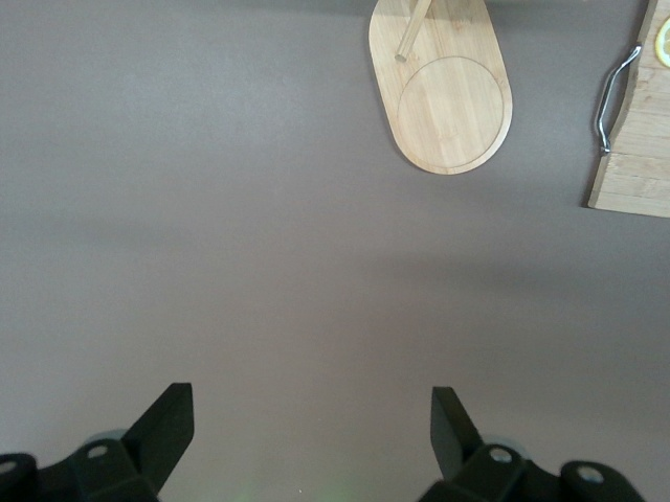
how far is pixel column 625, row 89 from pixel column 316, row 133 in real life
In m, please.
0.351 m.
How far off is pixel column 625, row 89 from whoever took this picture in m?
0.450 m.
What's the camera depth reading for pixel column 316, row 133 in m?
0.483 m.
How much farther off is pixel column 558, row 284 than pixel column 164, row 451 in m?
0.391 m.
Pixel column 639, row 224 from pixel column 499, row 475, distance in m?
0.524 m.
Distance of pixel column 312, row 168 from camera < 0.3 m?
No.
